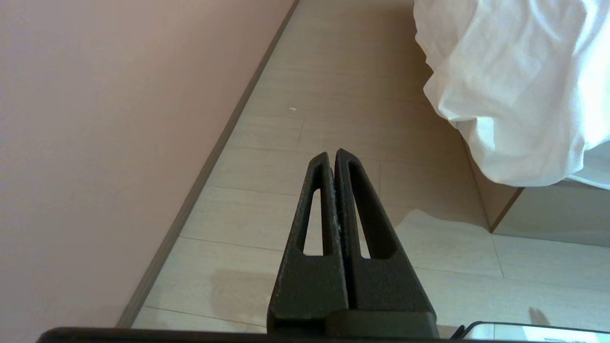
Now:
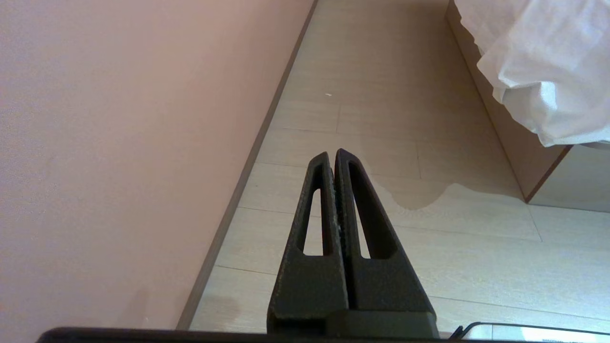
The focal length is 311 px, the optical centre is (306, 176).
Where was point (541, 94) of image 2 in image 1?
[477, 131]
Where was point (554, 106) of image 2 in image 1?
[492, 146]
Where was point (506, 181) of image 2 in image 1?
[471, 207]
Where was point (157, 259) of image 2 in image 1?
[43, 319]
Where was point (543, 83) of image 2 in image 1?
[480, 118]
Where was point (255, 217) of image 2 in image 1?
[196, 249]
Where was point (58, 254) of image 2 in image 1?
out of view
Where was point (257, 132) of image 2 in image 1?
[207, 152]
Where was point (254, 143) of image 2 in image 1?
[203, 165]
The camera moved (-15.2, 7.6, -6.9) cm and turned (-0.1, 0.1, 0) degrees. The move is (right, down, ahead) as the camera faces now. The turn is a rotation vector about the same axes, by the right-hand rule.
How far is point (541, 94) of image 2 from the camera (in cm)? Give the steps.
Match in image 1: (477, 131)
Lens distortion: small
Corrected for the turn = (477, 131) rotated by (0.1, -0.1, 0) degrees = (476, 130)
Shift in x = 476 − 541 = -65 px
Pixels from centre = 476 − 306 = 170 px
Depth = (focal length × move right − pixels from centre × move ahead) ÷ shift = (311 × (-15.2) − 170 × (-6.9)) ÷ (-65) = (-4727.2 − (-1173)) ÷ (-65) = -3554.2 ÷ (-65) = 54.7 cm
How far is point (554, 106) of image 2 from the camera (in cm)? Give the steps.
Match in image 1: (492, 146)
Lens distortion: small
Corrected for the turn = (492, 146) rotated by (0.1, -0.1, 0) degrees = (491, 145)
Shift in x = 491 − 554 = -63 px
Pixels from centre = 491 − 306 = 185 px
Depth = (focal length × move right − pixels from centre × move ahead) ÷ shift = (311 × (-15.2) − 185 × (-6.9)) ÷ (-63) = (-4727.2 − (-1276.5)) ÷ (-63) = -3450.7 ÷ (-63) = 54.8 cm
